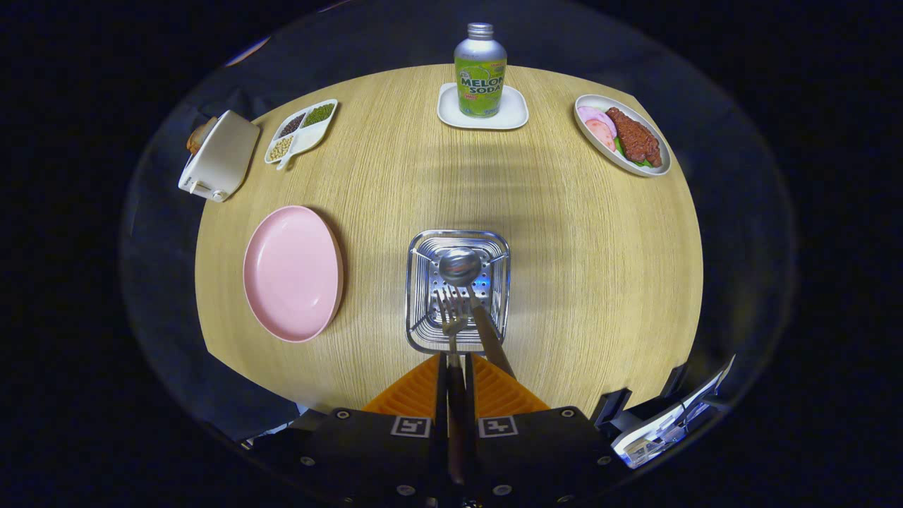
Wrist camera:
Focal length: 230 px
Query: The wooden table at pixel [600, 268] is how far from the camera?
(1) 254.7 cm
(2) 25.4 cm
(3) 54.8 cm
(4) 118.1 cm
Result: 2
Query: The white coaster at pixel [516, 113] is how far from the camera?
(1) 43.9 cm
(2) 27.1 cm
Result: 2
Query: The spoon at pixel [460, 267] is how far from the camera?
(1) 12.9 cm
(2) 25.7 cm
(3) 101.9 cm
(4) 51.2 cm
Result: 2
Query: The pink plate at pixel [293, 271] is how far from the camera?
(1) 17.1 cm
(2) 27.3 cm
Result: 2
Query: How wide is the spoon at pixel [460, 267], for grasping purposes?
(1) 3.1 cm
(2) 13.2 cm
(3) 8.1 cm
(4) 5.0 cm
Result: 4
